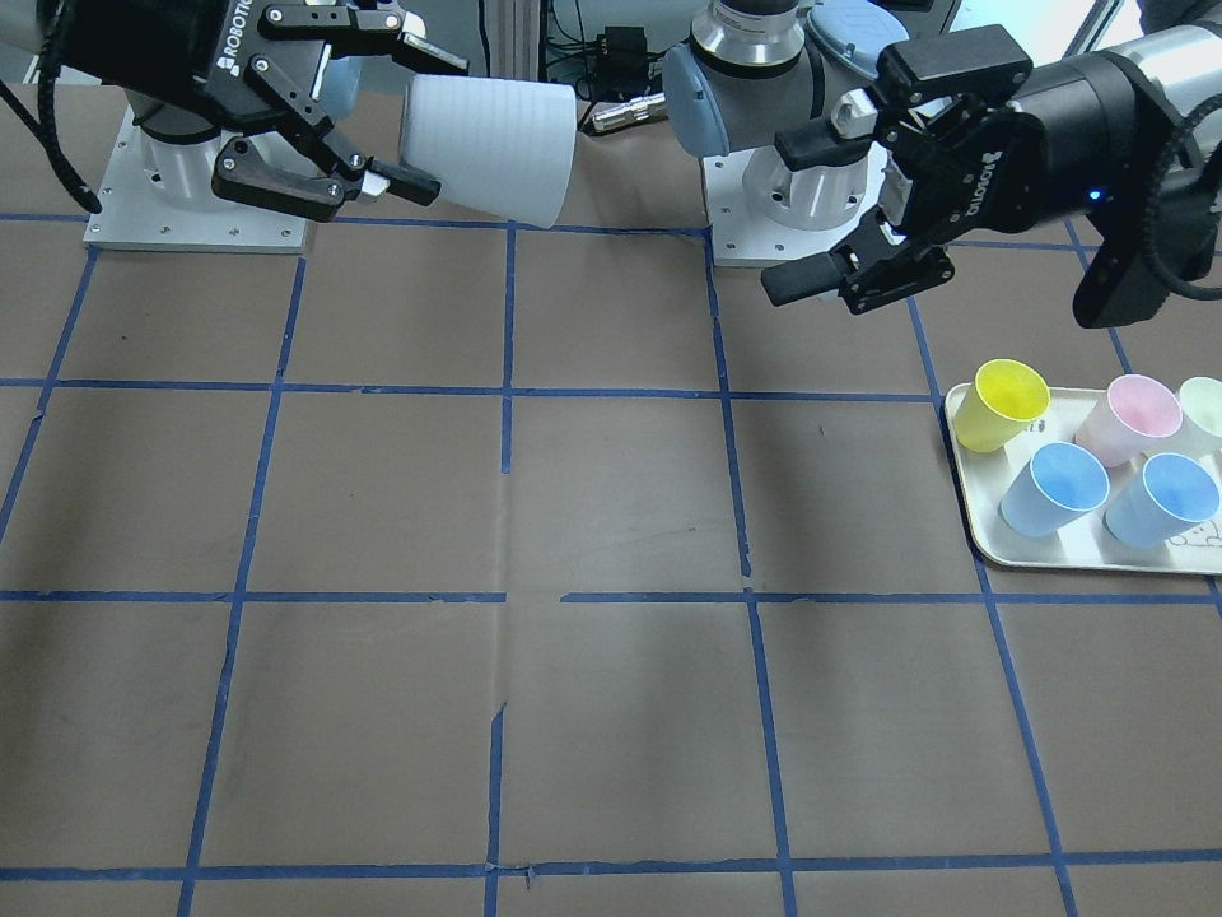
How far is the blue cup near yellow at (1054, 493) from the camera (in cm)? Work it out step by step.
True size ~ 9.9 cm
Edges: (1021, 532), (1087, 454)
Apparent size = sqrt((1087 - 1021)**2 + (532 - 454)**2) = 102 px
Focal length ~ 890 px
Distance = focal length * true size / apparent size = 890 * 9.9 / 102 = 86.4 cm
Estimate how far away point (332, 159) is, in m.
0.432
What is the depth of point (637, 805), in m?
0.763
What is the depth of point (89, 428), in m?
0.923
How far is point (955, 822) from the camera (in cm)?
76.9
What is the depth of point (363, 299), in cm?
103.0
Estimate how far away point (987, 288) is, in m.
1.082
